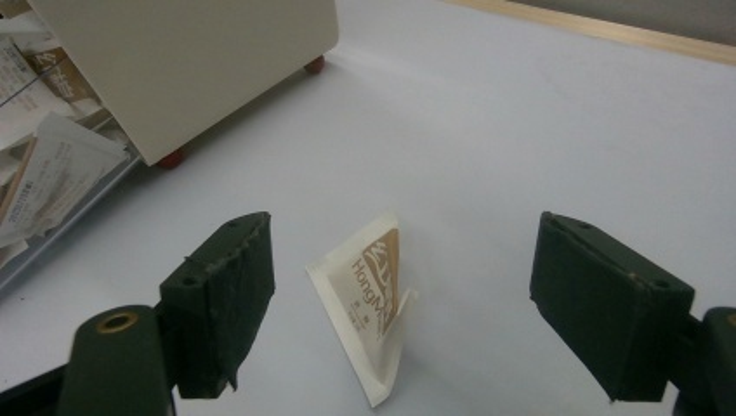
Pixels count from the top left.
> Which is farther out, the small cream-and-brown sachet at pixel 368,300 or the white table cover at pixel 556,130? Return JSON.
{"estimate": "white table cover"}
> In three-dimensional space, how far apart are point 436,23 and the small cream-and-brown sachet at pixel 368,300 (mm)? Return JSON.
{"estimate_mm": 256}
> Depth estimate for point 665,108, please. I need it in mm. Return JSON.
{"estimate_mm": 233}
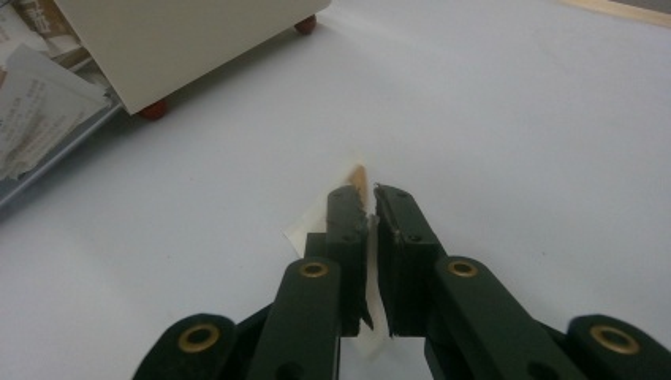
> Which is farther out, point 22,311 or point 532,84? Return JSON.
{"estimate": "point 532,84"}
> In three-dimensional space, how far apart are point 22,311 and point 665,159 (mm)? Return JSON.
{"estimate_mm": 299}
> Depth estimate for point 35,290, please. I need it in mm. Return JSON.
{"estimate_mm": 143}
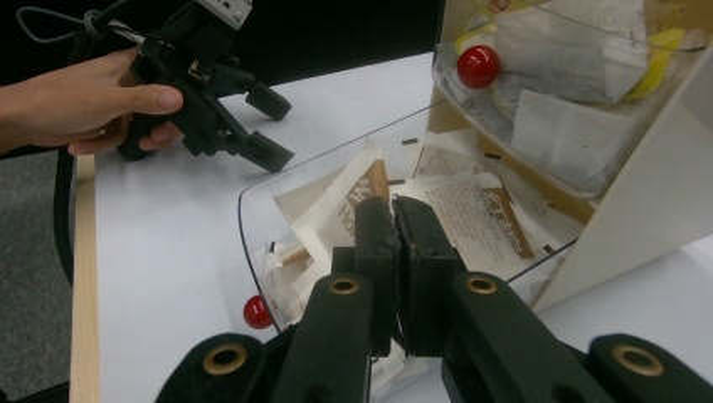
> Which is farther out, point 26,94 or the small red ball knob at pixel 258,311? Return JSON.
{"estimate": "point 26,94"}
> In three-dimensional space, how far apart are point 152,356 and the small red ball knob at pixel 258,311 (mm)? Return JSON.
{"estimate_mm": 72}
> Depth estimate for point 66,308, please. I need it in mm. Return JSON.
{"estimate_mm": 888}
